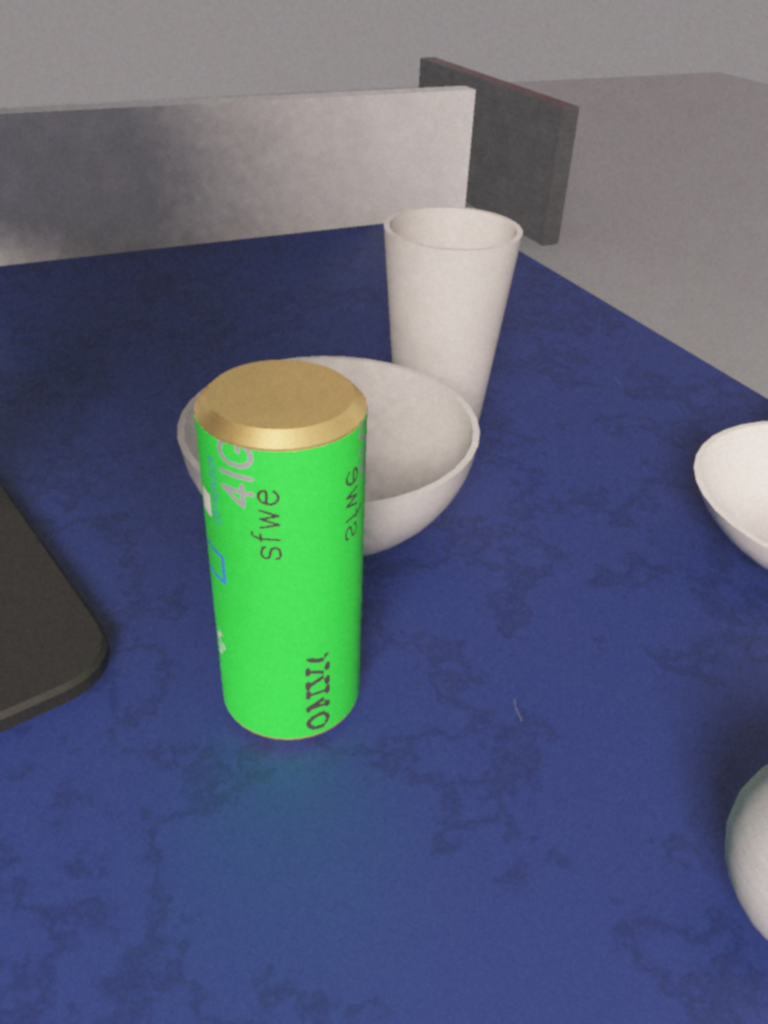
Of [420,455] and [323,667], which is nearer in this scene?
[323,667]

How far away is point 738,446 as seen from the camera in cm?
46.0

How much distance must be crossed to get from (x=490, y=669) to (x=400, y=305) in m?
0.213

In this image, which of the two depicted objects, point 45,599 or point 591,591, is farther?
point 591,591

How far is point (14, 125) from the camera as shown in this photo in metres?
0.662

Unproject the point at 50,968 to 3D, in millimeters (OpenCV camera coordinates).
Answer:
(-98, 134, 254)

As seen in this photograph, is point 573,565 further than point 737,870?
Yes

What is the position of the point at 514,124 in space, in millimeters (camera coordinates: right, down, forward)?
(412, -1222, 2729)

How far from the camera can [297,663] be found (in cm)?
29.7

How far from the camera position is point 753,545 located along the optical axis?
1.256ft

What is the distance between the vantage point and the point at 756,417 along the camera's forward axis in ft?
1.780

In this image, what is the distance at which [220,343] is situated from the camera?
0.600 meters

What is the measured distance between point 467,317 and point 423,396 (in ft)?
0.167

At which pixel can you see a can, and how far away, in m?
(285, 541), 0.265 m

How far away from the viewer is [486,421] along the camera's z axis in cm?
52.6

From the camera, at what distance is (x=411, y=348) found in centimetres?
48.1

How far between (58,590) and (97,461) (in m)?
0.120

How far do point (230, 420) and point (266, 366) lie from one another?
0.036 m
